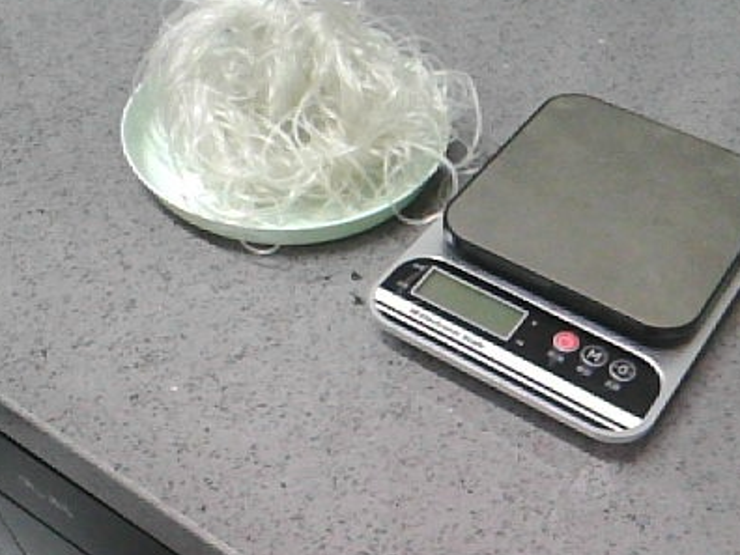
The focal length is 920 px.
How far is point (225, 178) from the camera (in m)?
0.481
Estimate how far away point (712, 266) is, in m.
0.439
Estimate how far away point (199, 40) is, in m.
0.489
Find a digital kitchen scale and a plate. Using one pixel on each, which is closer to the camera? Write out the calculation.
Digital kitchen scale: at (576, 277), depth ≈ 43.2 cm
Plate: at (148, 154), depth ≈ 51.4 cm
Comparison: 43.2 < 51.4
Answer: digital kitchen scale
